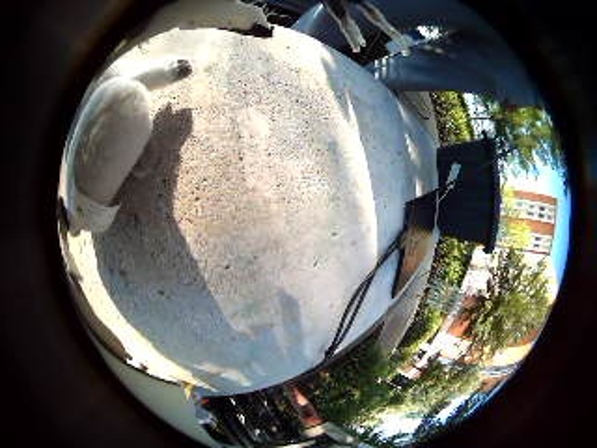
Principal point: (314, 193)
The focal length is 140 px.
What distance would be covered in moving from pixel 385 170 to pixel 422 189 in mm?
235

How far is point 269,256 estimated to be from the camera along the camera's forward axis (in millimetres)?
115

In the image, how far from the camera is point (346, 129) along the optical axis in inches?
6.11

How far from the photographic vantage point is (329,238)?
149 mm

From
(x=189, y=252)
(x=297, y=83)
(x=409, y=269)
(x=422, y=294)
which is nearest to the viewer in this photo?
(x=189, y=252)

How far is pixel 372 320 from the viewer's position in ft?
0.859

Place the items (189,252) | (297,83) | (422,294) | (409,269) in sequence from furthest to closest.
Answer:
1. (422,294)
2. (409,269)
3. (297,83)
4. (189,252)

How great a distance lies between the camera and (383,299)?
0.268 metres

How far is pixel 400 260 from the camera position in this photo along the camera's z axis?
0.267 m

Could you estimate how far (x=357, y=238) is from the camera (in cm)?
17.6

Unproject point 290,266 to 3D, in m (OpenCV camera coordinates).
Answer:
(-0.019, 0.055, 0.126)

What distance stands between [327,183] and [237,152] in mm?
89

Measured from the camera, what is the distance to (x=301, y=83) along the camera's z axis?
0.119m

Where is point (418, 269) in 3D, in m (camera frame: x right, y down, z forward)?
(0.438, 0.253, 0.448)

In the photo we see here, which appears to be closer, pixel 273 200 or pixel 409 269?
pixel 273 200

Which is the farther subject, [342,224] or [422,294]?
[422,294]

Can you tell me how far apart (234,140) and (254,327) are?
17.5 cm

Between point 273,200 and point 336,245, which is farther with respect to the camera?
point 336,245

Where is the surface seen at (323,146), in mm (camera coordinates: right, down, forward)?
(14, -62, 138)

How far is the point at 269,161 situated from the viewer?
0.110 metres

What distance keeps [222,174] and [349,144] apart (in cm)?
14.1

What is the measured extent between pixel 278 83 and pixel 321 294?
0.233 m

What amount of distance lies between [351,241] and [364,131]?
0.152m
